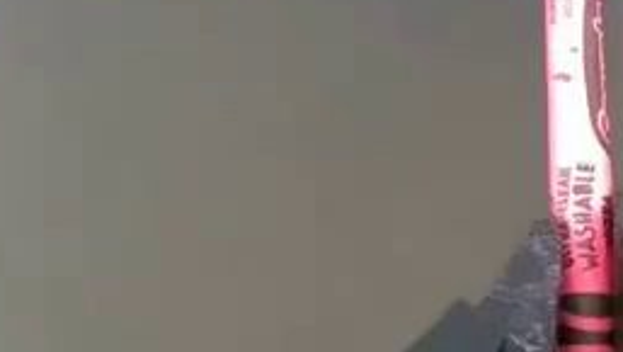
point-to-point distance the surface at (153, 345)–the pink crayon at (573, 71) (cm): 10.9
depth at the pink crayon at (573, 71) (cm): 11.0
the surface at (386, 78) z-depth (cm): 19.0
